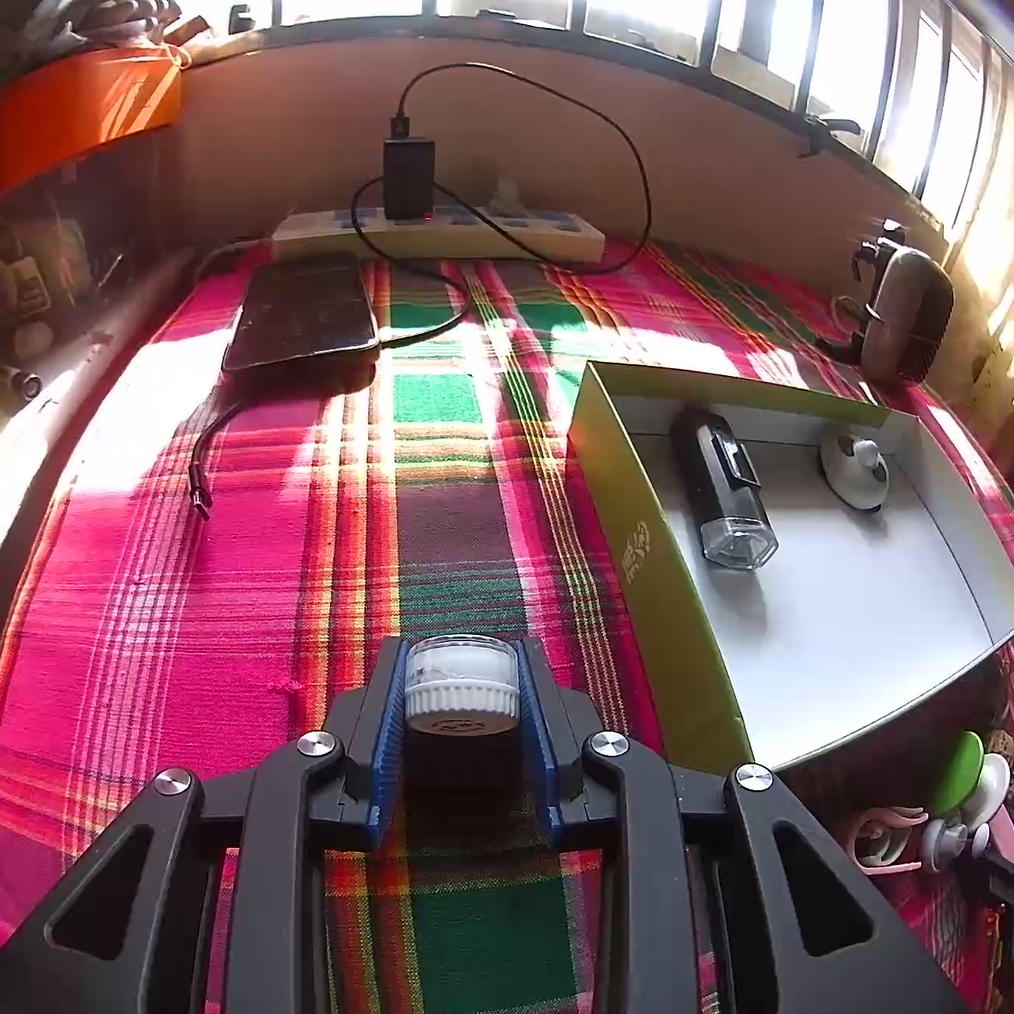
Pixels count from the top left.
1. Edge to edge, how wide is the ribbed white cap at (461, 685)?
26 mm
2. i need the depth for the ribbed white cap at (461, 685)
102 mm
